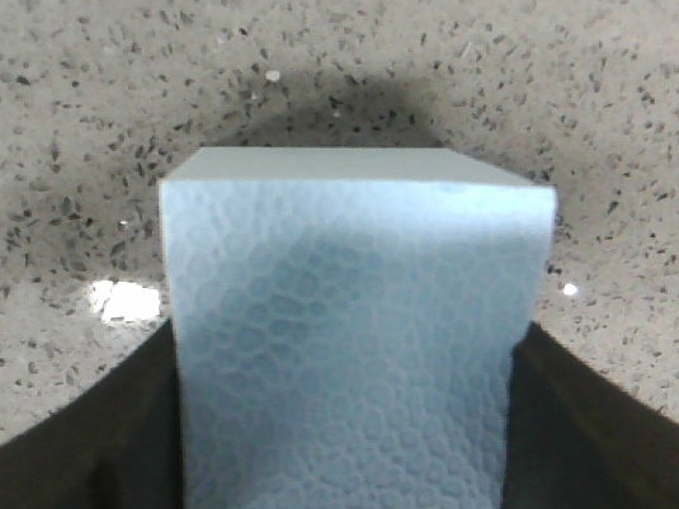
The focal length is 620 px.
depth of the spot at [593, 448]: 7.8 centimeters.
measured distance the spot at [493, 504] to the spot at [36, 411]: 11.2 centimeters.
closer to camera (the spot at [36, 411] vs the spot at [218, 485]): The spot at [218, 485].
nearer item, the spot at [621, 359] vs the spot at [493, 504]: The spot at [493, 504].
